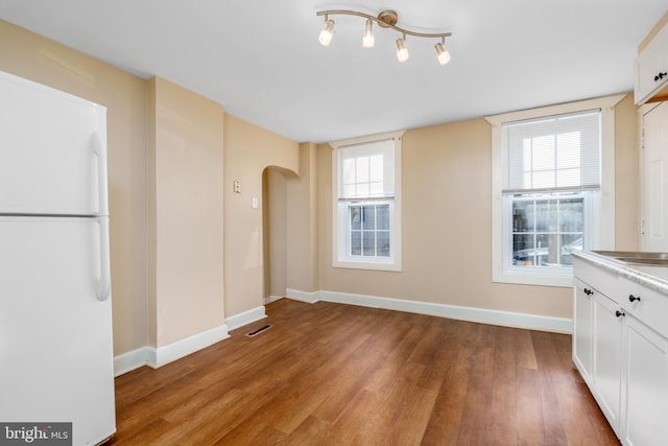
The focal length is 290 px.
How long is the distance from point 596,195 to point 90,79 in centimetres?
476

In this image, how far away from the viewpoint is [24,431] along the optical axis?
1287 millimetres

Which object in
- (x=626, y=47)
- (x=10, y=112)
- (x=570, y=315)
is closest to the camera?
(x=10, y=112)

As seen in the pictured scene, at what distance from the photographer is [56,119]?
1397 millimetres

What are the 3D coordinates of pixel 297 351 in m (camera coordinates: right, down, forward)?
(-0.35, 1.23, 2.75)

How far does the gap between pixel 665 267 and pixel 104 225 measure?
317cm

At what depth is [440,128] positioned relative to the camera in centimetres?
374

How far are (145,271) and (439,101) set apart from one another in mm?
3320

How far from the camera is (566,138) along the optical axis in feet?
10.2

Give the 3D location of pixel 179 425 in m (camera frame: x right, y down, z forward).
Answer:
(-0.94, 1.23, 1.74)

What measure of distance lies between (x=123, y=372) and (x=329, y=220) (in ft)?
9.94

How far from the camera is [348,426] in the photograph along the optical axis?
1730mm

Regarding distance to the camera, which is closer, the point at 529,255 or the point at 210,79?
the point at 210,79

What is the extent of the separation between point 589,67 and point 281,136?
3387 mm

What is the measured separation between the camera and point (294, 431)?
5.53ft

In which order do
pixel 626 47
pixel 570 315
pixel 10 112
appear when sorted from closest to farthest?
pixel 10 112 → pixel 626 47 → pixel 570 315

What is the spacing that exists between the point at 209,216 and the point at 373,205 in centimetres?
232

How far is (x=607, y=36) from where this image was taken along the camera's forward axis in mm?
1971

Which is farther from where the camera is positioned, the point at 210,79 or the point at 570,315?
the point at 570,315

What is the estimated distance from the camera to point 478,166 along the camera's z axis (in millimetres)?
3512

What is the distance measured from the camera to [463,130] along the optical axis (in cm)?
359

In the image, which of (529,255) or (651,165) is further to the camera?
(529,255)

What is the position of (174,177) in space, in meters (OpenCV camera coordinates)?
(-1.47, -0.42, 2.65)
